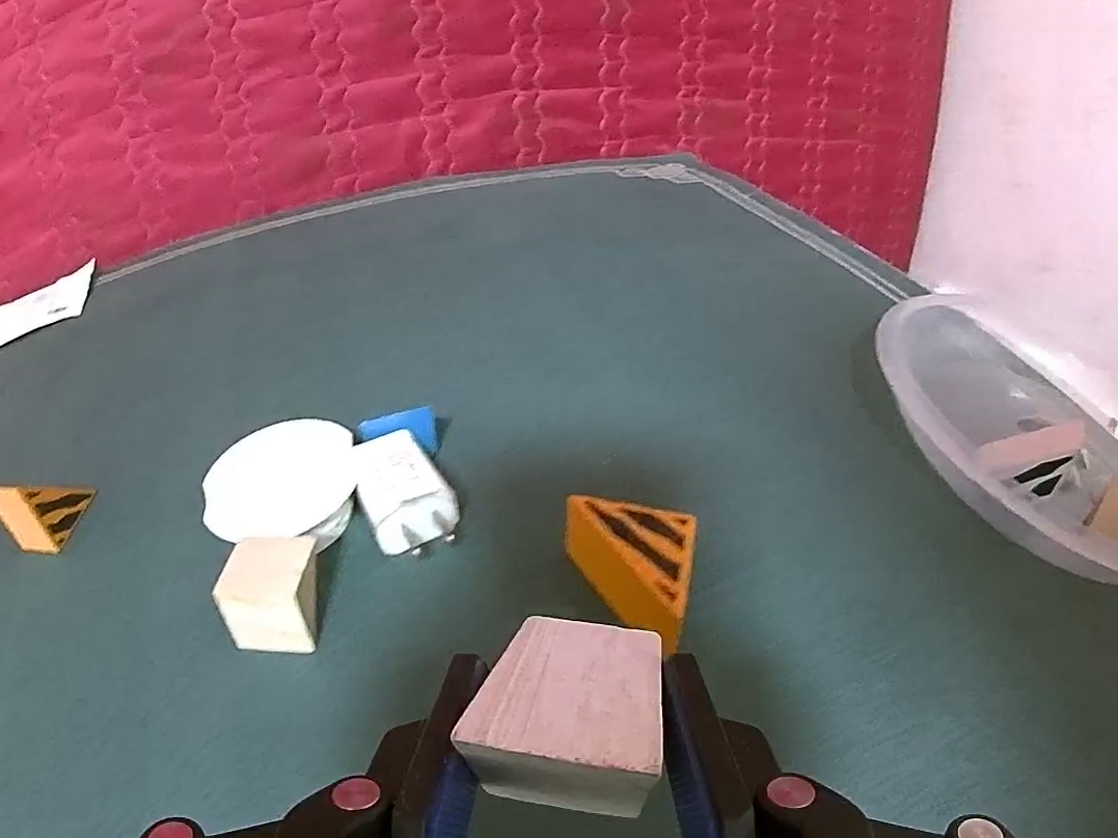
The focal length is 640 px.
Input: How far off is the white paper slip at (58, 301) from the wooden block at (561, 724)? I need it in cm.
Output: 59.6
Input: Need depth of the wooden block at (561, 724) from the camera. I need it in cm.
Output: 8.9
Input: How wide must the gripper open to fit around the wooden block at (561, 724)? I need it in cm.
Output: 2.8
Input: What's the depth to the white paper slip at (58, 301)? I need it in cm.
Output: 40.5
